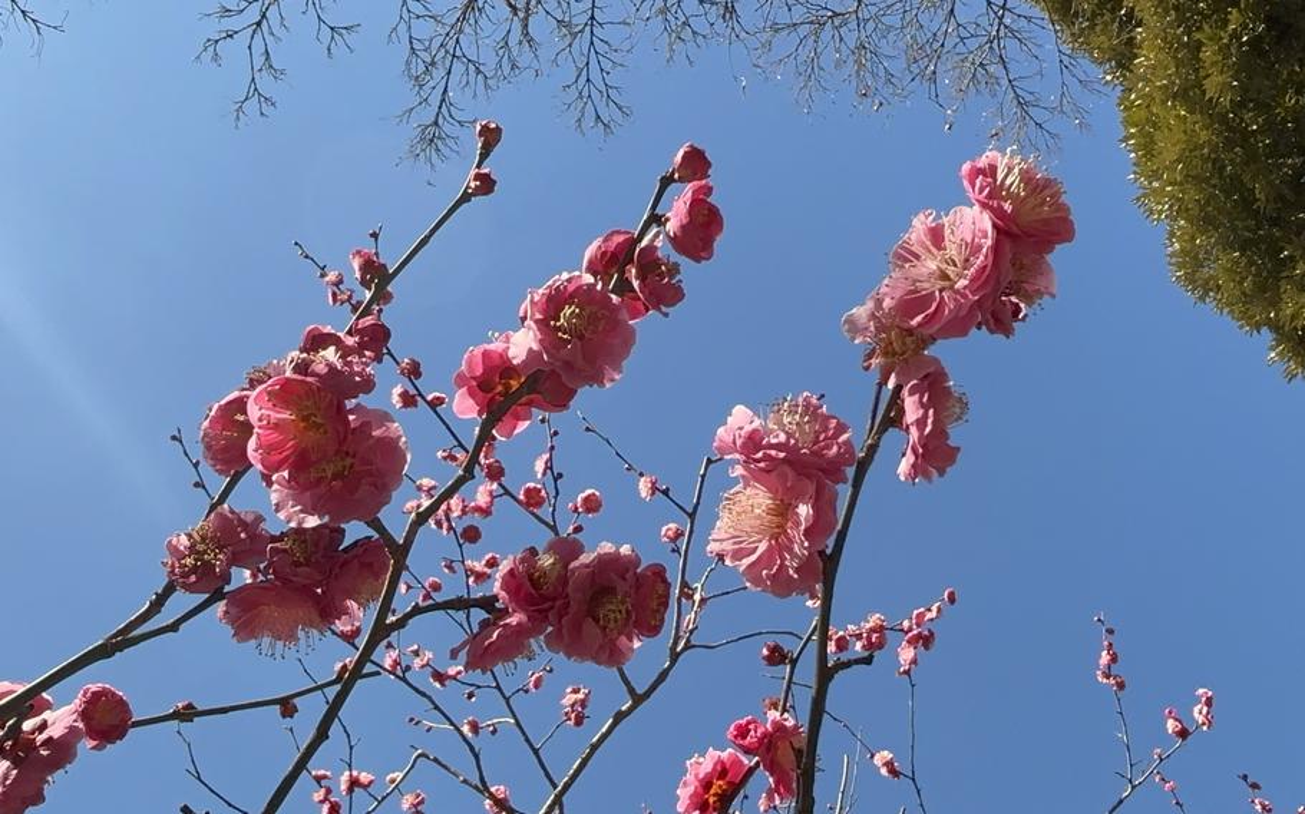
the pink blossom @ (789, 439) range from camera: 25.1 cm
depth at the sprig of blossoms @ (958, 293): 25.1 cm
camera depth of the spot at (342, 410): 25.4 cm
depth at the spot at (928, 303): 25.3 cm
